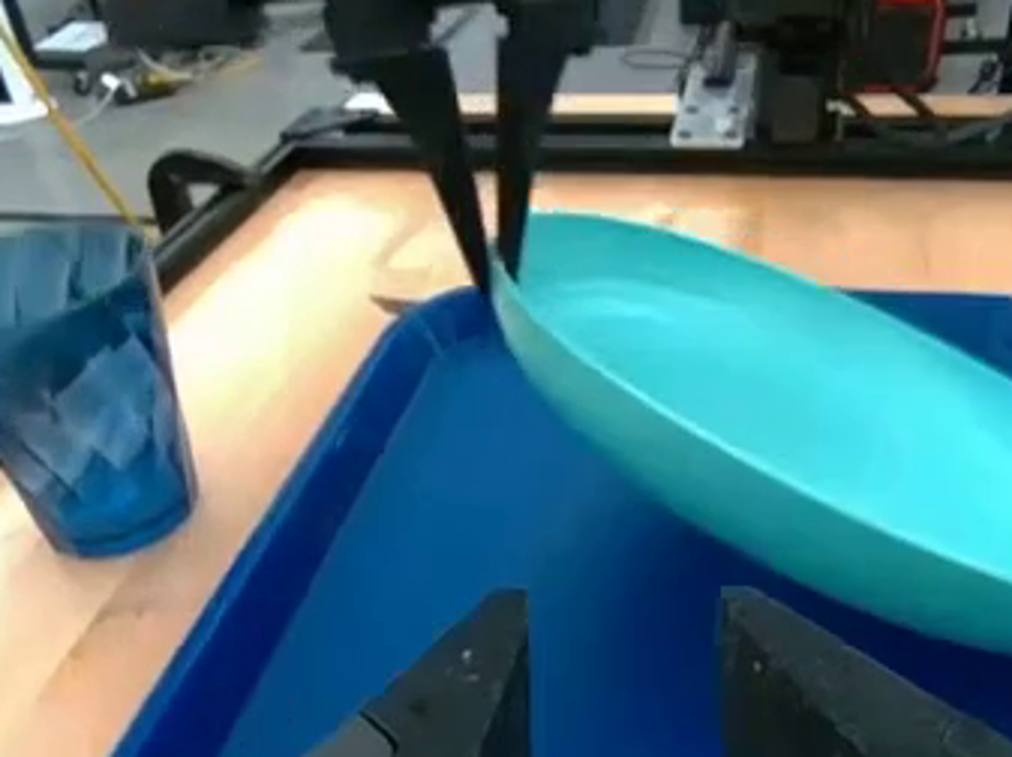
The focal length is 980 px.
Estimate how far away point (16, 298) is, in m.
0.384
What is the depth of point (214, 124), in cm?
362.9
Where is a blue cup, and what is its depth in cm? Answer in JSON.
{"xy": [61, 392], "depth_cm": 34.8}
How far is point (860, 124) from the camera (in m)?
0.676
